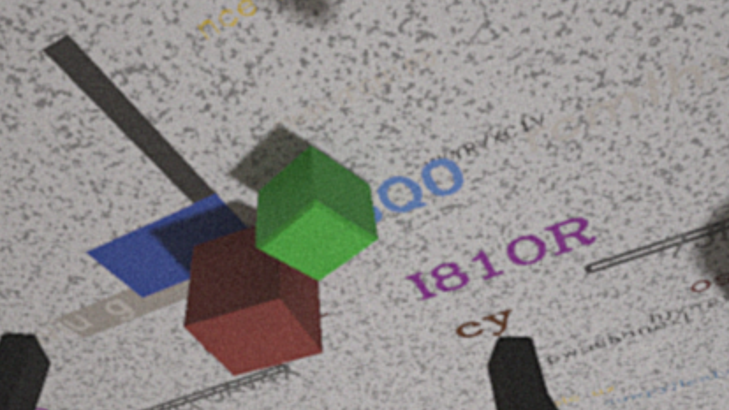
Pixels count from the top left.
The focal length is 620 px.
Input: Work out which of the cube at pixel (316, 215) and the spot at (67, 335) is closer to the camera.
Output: the cube at pixel (316, 215)
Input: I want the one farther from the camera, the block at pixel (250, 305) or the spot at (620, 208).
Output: the spot at (620, 208)
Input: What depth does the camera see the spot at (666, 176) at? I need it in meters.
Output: 0.237 m
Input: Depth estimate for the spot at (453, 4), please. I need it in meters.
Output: 0.178 m
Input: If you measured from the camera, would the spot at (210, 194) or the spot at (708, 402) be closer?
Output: the spot at (210, 194)
